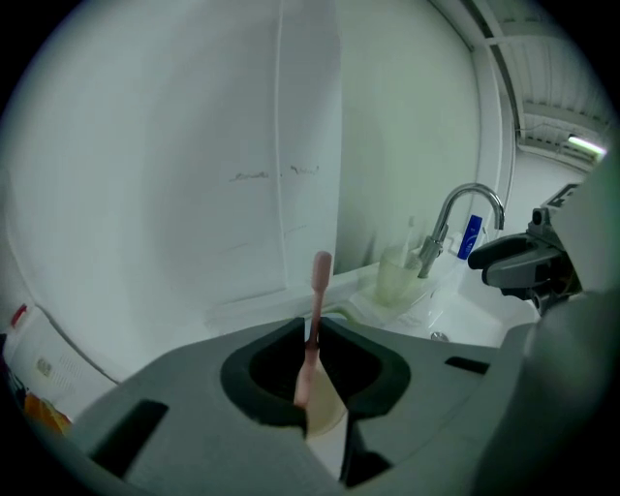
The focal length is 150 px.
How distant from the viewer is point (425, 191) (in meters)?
0.50

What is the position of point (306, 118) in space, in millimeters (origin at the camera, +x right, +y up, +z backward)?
(-4, 170, -157)

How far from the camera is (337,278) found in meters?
0.29

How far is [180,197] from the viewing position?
0.480 ft

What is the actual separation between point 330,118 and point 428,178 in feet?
1.90

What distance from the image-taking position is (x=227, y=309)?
0.704 ft

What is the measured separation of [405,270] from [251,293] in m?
0.28

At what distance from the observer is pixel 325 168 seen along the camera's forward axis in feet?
0.64

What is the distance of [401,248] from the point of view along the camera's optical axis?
0.876 ft

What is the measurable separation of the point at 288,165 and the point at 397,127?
446mm

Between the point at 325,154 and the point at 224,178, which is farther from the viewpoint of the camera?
the point at 325,154

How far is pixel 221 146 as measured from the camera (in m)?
0.14

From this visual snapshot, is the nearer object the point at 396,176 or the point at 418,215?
the point at 396,176

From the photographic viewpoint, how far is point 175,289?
18.9cm

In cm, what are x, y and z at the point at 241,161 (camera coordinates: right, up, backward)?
(-8.4, 10.6, -15.7)

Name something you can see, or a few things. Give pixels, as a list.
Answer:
- slim pink toothbrush (317, 290)

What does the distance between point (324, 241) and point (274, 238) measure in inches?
3.27

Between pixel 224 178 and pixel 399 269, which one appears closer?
pixel 224 178
